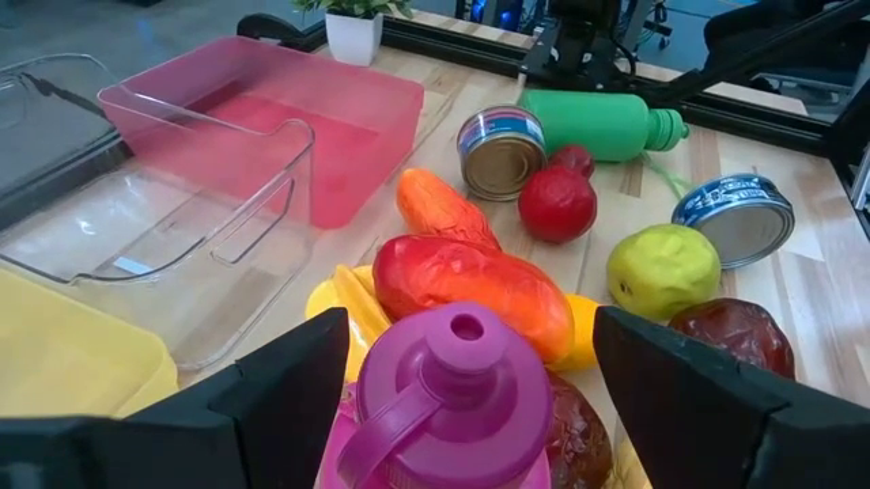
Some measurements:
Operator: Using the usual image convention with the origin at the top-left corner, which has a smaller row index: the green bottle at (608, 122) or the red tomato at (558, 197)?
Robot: the green bottle
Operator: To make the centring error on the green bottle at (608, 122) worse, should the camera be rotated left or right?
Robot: left
